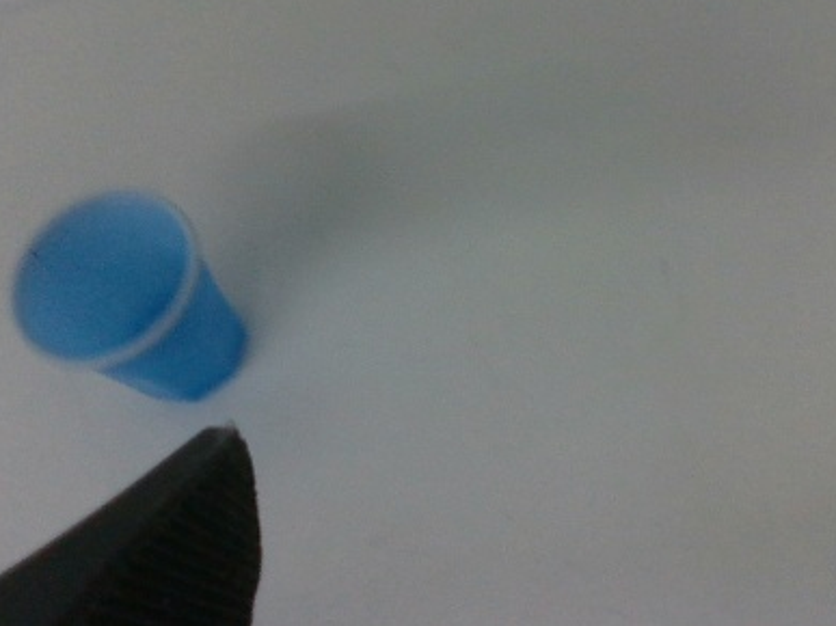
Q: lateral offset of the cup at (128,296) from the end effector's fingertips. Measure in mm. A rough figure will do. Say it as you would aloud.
Left: one hundred sixty-four millimetres
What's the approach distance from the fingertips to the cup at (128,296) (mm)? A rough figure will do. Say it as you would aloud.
Two hundred eighty-one millimetres
